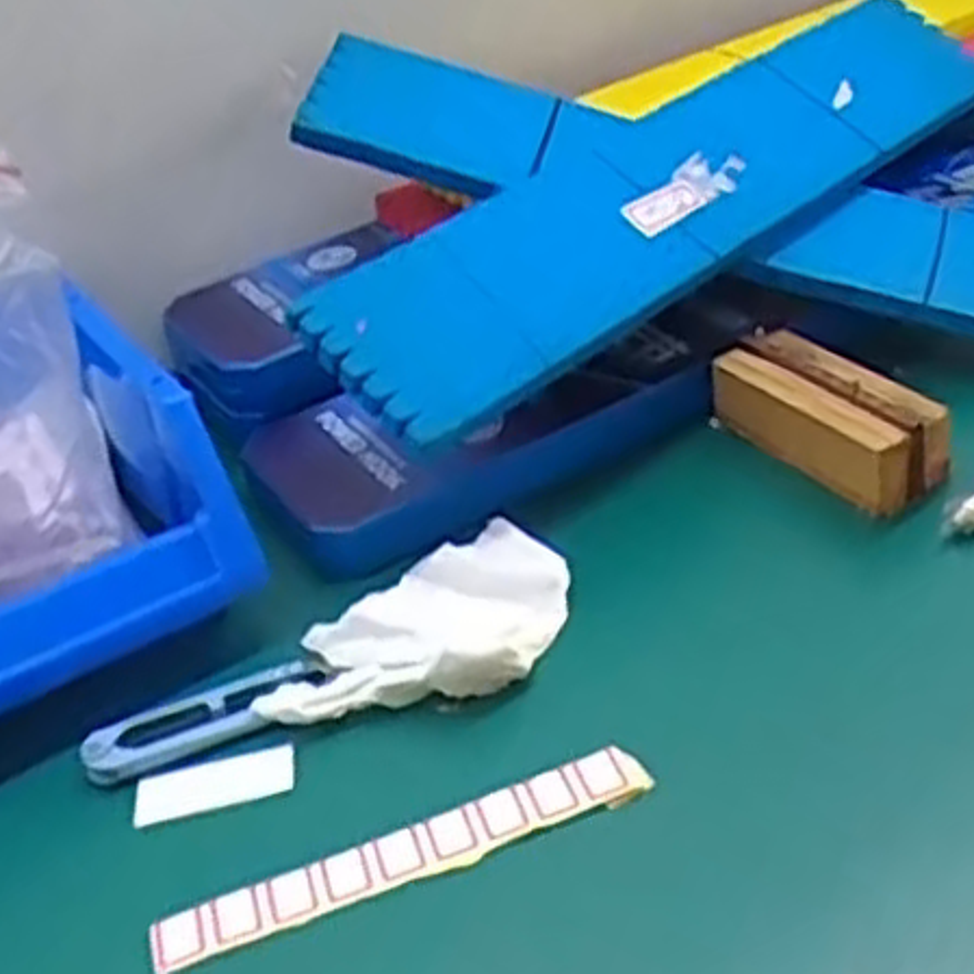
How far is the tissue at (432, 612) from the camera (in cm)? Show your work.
Edge pixels: (275, 723), (553, 549)
Physical size ~ 10.6 cm
Size in the image = sqrt((553 - 275)**2 + (723 - 549)**2) = 328 px
Focal length ~ 1340 px
Depth = focal length * physical size / size in the image = 1340 * 10.6 / 328 = 43.3 cm
